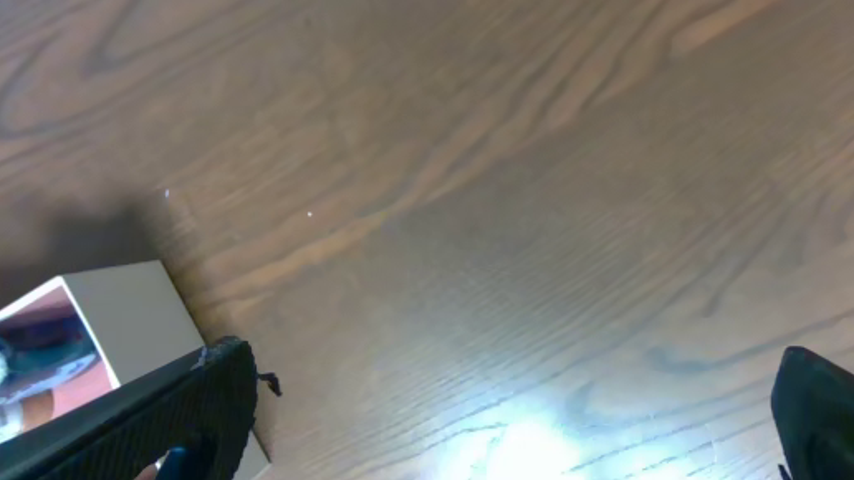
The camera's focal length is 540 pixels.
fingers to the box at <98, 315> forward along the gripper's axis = 215 millimeters
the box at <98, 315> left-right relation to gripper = left
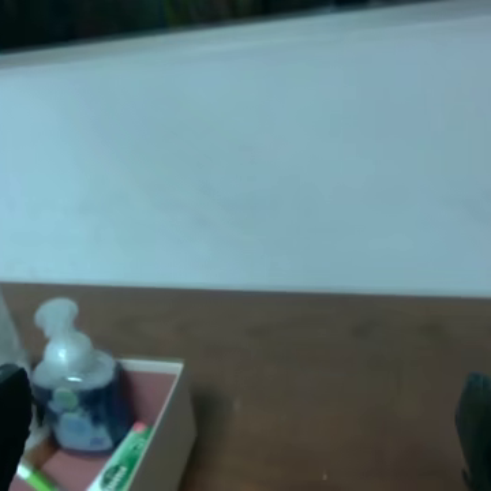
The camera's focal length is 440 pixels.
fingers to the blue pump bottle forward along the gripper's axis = 224 millimeters
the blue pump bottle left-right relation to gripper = left
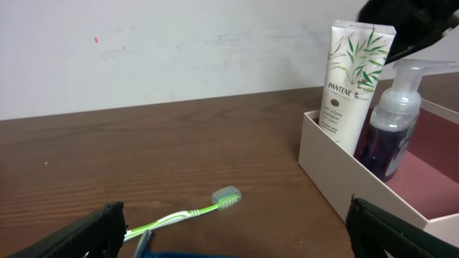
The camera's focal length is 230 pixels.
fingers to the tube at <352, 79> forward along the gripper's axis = 184 millimeters
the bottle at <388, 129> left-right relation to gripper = right
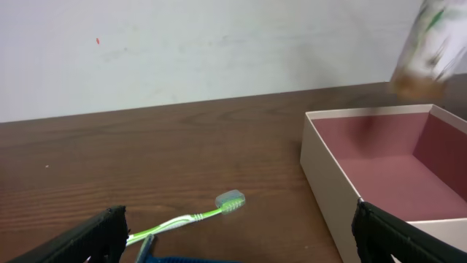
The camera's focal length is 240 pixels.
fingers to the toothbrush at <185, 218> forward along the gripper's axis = 146 millimeters
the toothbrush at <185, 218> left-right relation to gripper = left
